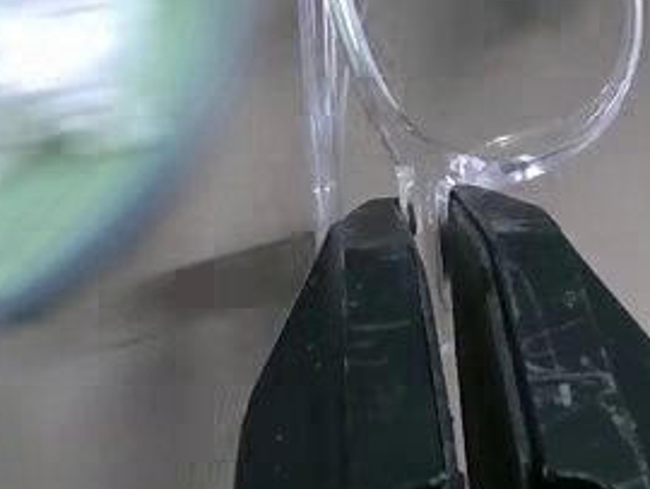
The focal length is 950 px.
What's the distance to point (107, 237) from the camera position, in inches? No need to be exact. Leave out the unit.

9

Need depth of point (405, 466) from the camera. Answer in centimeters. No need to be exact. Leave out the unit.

6

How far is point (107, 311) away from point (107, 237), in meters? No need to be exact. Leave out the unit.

0.02

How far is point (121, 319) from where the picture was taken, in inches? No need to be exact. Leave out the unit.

9

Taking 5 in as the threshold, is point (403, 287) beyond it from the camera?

No

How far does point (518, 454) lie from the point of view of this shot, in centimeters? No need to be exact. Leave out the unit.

7

